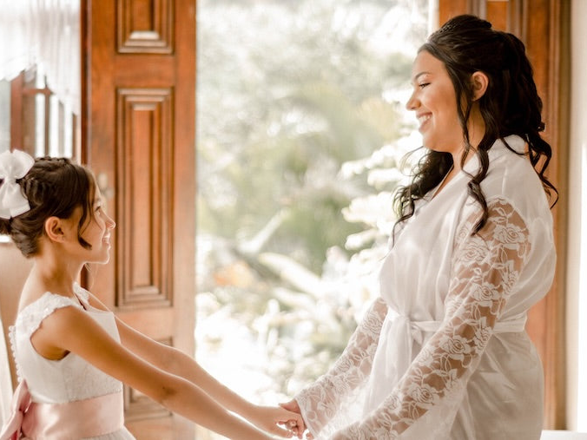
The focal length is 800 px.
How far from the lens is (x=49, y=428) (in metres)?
1.65

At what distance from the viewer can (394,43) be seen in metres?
7.61

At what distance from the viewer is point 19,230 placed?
1.68 m

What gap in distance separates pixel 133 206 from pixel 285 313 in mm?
3734

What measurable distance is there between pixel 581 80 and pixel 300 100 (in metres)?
4.40

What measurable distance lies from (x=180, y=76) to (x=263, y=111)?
13.8ft

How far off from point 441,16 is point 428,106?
196 centimetres

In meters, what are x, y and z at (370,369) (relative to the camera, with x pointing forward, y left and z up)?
(2.00, -0.19, -0.37)

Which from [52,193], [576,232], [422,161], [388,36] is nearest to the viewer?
[52,193]

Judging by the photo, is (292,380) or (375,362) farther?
(292,380)

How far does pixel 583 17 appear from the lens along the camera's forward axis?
10.7 feet

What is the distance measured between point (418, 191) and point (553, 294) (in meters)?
1.77

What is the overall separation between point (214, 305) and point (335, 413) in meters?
5.13

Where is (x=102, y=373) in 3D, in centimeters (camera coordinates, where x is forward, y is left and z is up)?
(170, 41, -33)

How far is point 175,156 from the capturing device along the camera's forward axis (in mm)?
3451

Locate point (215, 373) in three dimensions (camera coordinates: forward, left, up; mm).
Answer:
(6264, 609, -1205)

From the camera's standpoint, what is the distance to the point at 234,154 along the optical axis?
7.59 m

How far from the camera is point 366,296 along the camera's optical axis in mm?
5542

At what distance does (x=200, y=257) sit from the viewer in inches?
288

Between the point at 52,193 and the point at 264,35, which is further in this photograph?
the point at 264,35

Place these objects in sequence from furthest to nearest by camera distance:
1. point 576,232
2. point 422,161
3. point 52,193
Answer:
point 576,232 → point 422,161 → point 52,193

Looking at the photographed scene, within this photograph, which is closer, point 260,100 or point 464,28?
point 464,28

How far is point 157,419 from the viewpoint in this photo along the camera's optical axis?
3.52 meters
